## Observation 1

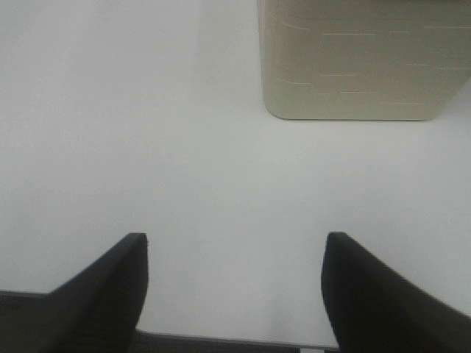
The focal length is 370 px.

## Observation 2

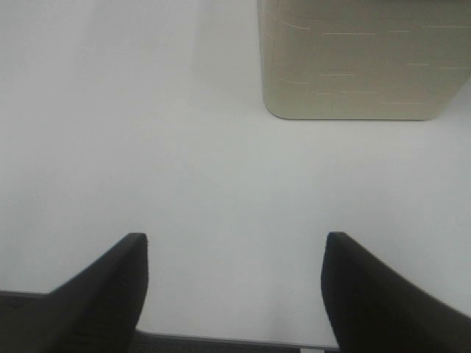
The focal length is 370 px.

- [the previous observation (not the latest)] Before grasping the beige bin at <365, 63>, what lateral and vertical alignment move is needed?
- 4.9 inches right and 1.5 inches up
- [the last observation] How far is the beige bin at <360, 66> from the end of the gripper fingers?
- 10.9 inches
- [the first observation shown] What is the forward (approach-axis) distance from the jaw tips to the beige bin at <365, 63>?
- 9.7 inches
